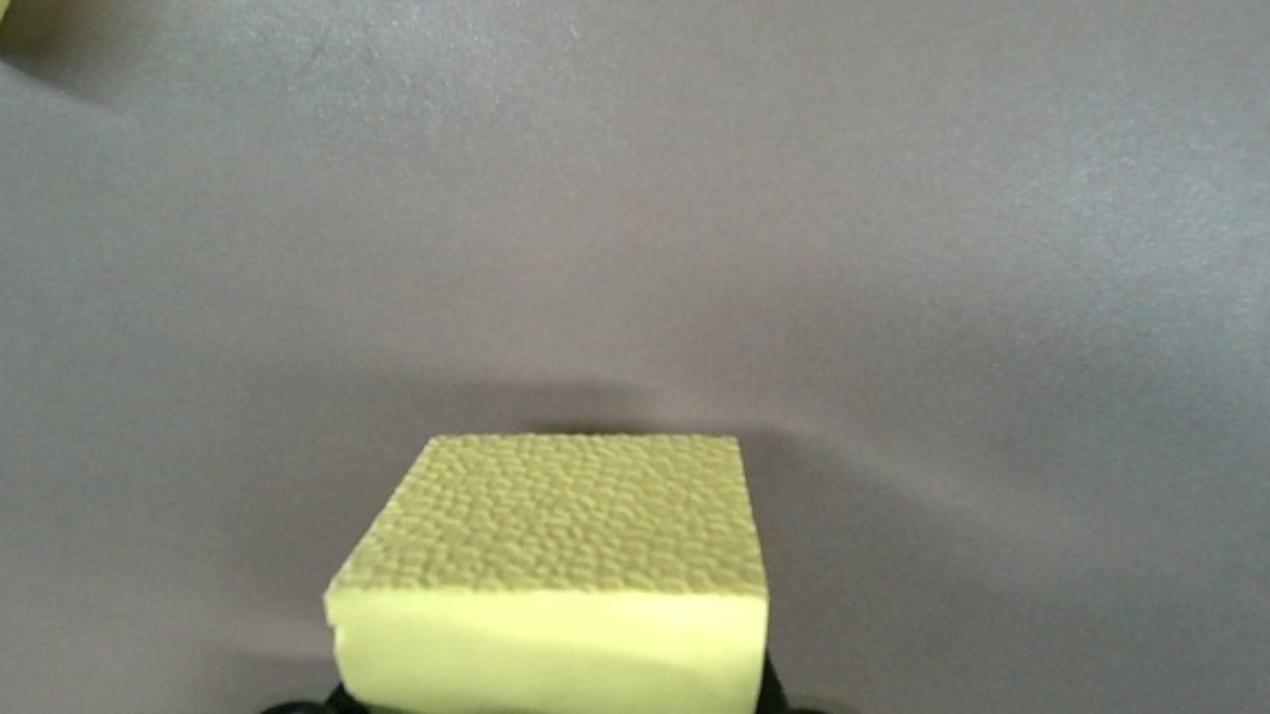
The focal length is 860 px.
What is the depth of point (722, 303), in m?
0.197
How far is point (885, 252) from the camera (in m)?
0.192
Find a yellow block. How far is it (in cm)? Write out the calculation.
Pixel: (550, 602)
Edges: (338, 654), (761, 654)
Size in the image = 761 - 338 = 423 px
Actual size ≈ 5.9 cm
Distance from the camera = focal length · actual size / size in the image = 860 · 5.9 / 423 = 12.0 cm
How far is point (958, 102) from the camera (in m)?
0.184
